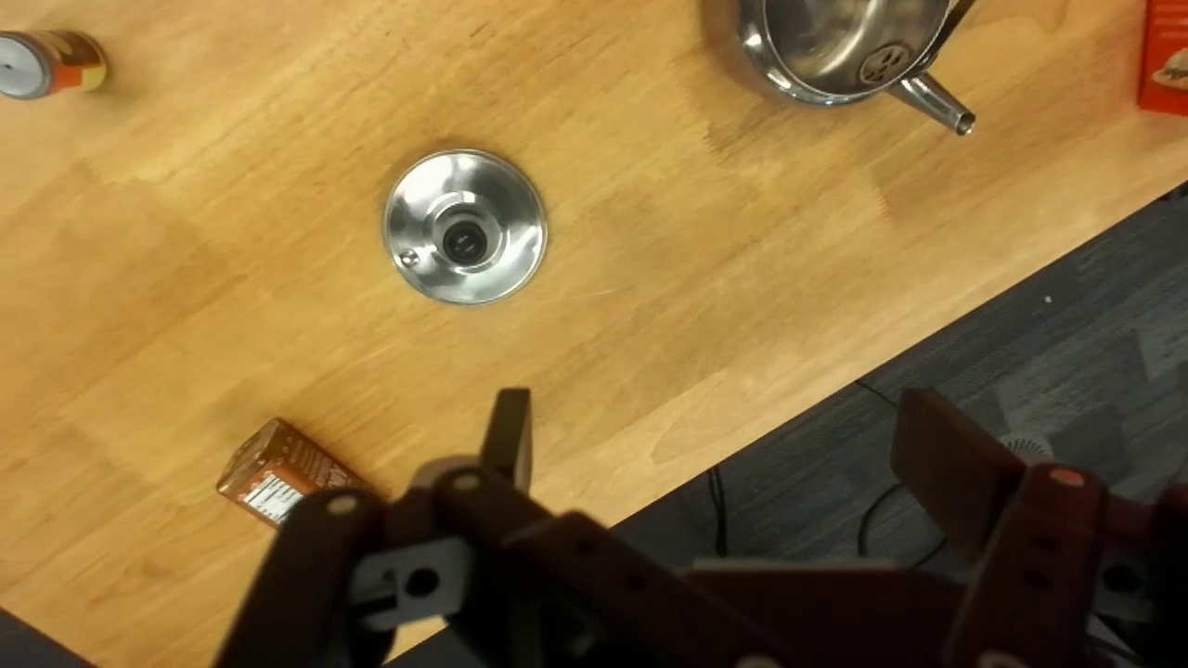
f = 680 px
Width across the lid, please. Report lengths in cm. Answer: 10
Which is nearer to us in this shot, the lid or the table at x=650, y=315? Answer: lid
